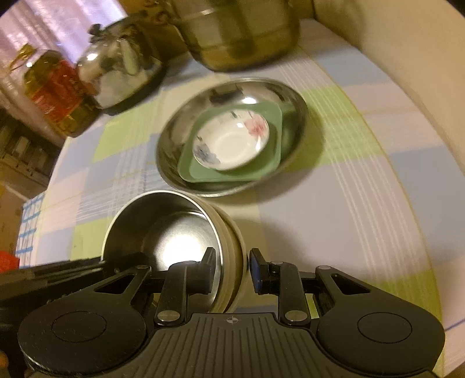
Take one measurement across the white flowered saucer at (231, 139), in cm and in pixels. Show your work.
Actual size ~ 10.5 cm
Edges: (195, 158), (266, 122)
Size in pixels = sqrt((266 - 195)**2 + (158 - 122)**2) = 80 px
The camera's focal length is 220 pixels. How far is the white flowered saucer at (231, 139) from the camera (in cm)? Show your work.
Depth = focal length * actual size / size in pixels = 220 * 10.5 / 80 = 28.9 cm
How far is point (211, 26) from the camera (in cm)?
29.1
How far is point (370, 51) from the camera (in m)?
0.296
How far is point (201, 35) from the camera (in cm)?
31.5
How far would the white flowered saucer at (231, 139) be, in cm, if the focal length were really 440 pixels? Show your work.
Depth = focal length * actual size / size in pixels = 440 * 10.5 / 80 = 57.8 cm
